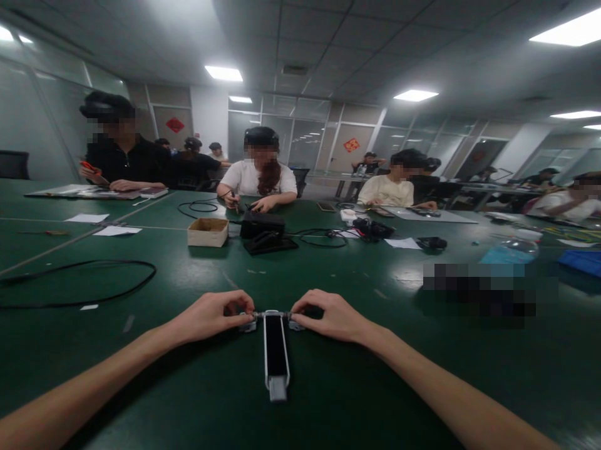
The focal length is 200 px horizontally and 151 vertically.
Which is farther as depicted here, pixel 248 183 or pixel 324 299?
pixel 248 183

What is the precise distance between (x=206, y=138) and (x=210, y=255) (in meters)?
4.00

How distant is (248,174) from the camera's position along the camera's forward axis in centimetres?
109.5

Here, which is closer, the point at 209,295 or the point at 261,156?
the point at 209,295

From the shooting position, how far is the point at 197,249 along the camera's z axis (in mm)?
520

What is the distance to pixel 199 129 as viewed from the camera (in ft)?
11.14

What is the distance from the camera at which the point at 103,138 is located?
952mm

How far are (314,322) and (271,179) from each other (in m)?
0.97

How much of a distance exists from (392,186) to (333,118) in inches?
154.26

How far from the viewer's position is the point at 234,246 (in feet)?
1.86

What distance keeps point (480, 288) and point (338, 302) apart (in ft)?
1.09

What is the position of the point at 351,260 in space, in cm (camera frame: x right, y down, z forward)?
(14.0, 13.1, 57.8)

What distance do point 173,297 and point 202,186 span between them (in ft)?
6.97

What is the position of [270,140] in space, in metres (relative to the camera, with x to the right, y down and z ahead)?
(-0.155, -0.570, 1.011)

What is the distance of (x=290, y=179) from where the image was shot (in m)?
1.12

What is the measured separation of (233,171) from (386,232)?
87.0 cm

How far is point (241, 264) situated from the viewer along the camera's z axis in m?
0.48

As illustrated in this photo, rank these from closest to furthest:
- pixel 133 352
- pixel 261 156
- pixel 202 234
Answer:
pixel 133 352 < pixel 202 234 < pixel 261 156

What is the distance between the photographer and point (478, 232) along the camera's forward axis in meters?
0.98

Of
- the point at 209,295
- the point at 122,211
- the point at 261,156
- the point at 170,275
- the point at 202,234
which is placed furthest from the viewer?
the point at 261,156

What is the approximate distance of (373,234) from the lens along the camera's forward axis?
30.00 inches

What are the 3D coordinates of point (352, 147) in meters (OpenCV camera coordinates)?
(1.155, -2.330, 4.737)

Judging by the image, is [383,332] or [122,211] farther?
[122,211]
